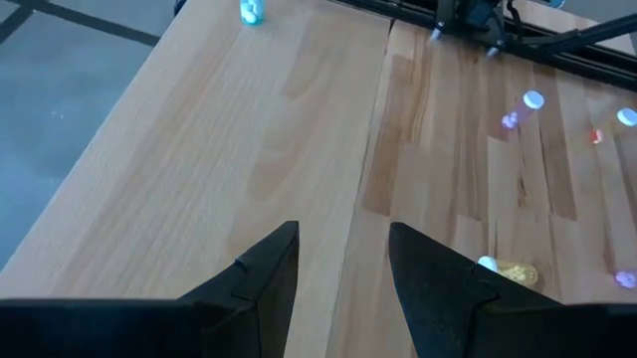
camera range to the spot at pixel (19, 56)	138.2 centimeters
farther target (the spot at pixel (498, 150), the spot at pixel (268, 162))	the spot at pixel (498, 150)
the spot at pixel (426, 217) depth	41.2 centimeters
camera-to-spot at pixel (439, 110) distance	49.4 centimeters
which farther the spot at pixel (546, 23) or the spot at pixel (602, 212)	the spot at pixel (546, 23)
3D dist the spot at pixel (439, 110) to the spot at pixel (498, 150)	10.4 centimeters
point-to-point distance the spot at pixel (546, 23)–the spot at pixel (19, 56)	191.3 centimeters
